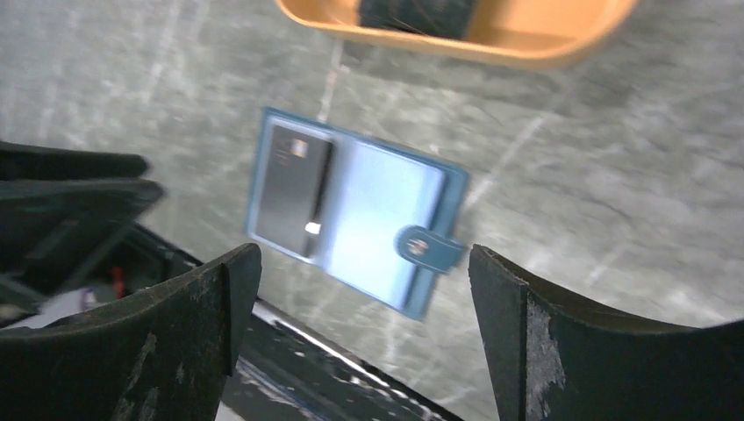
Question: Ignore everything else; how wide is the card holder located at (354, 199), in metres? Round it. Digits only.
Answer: 0.10

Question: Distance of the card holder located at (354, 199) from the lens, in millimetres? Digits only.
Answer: 253

